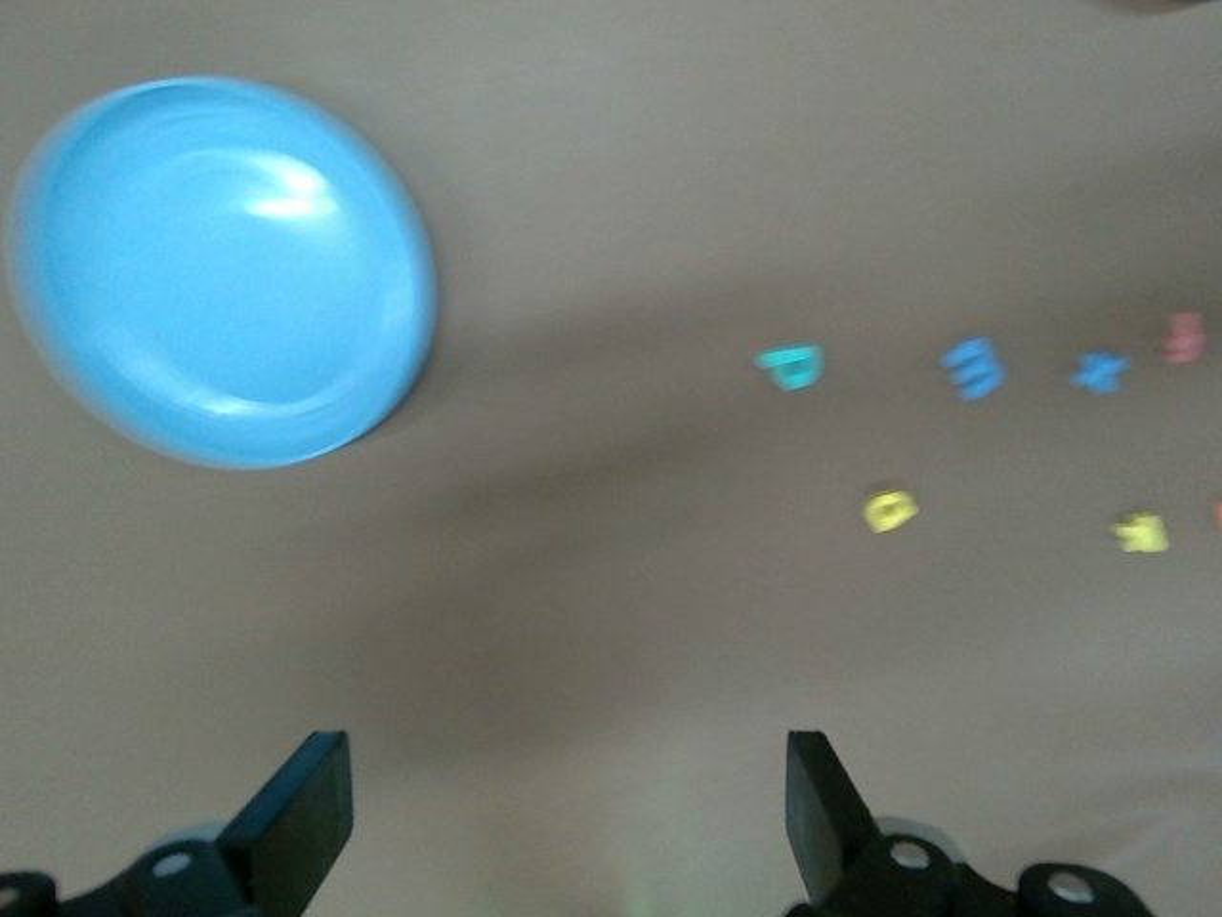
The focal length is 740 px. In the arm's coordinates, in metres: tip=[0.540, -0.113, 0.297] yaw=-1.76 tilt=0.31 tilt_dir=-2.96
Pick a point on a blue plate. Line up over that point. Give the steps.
Blue plate: pixel (222, 266)
Going straight down, the gripper lands at: (539, 388)
Offset right in the picture ≈ -0.168 m
Offset up in the picture ≈ 0.079 m
Picture right, in the arm's axes = (cos(yaw), sin(yaw)) = (cos(-1.76), sin(-1.76)) = (-0.188, -0.982)
Picture up, in the arm's axes = (-sin(yaw), cos(yaw)) = (0.982, -0.188)
Move = offset right · picture right + offset up · picture up = -0.168 · (-0.188, -0.982) + 0.079 · (0.982, -0.188) = (0.109, 0.150) m
Target = tip + move = (0.540, -0.113) + (0.109, 0.150) = (0.649, 0.037) m
Distance to move = √(0.109² + 0.150²) = 0.185 m
Lined up to begin with (within 0.02 m)? 0.185 ≥ 0.02, so no
